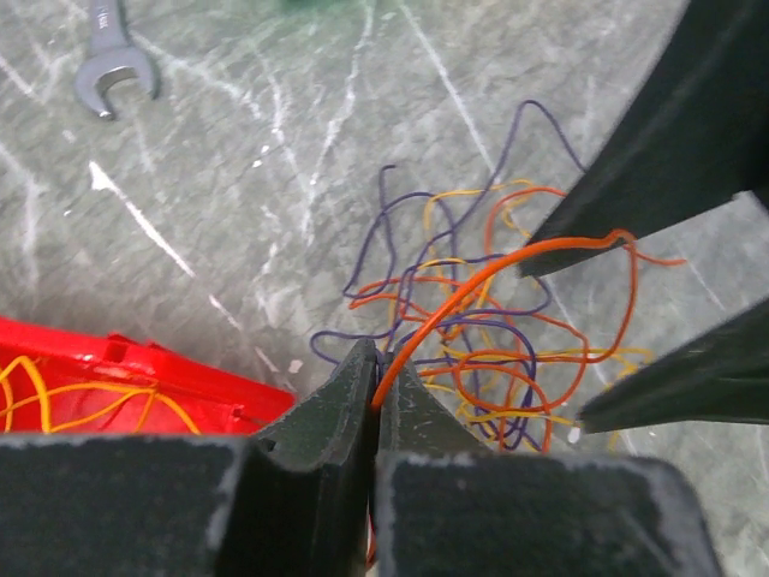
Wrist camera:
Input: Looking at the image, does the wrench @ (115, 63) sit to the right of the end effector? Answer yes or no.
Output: No
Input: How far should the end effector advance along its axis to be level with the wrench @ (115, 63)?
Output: 22.5 centimeters
